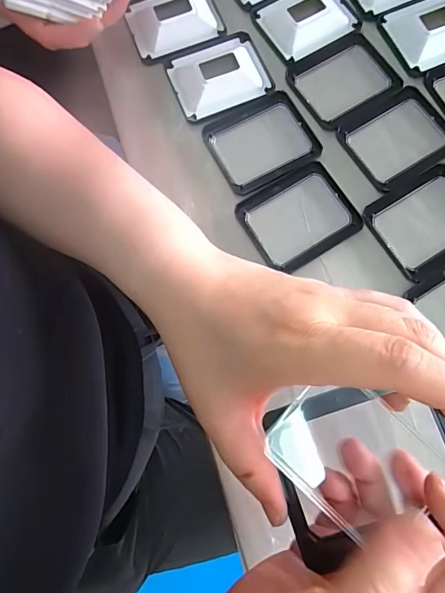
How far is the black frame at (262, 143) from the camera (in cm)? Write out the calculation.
Edges: (217, 165), (303, 119)
Actual span ≈ 8.0 cm
Span in pixels = √((303 − 217)² + (165 − 119)²) = 98 px
Focal length ≈ 400 px
Depth = focal length × actual span ÷ span in pixels = 400 × 8.0 ÷ 98 = 32.7 cm
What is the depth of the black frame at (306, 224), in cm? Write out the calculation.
Edges: (256, 247), (341, 192)
Actual span ≈ 7.9 cm
Span in pixels = √((341 − 256)² + (247 − 192)²) = 101 px
Depth = focal length × actual span ÷ span in pixels = 400 × 7.9 ÷ 101 = 31.3 cm
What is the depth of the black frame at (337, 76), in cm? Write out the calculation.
Edges: (303, 104), (380, 56)
Actual span ≈ 7.8 cm
Span in pixels = √((380 − 303)² + (104 − 56)²) = 91 px
Depth = focal length × actual span ÷ span in pixels = 400 × 7.8 ÷ 91 = 34.3 cm
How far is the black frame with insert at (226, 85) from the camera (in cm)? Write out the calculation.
Edges: (175, 94), (260, 60)
Actual span ≈ 7.7 cm
Span in pixels = √((260 − 175)² + (94 − 60)²) = 92 px
Depth = focal length × actual span ÷ span in pixels = 400 × 7.7 ÷ 92 = 33.5 cm
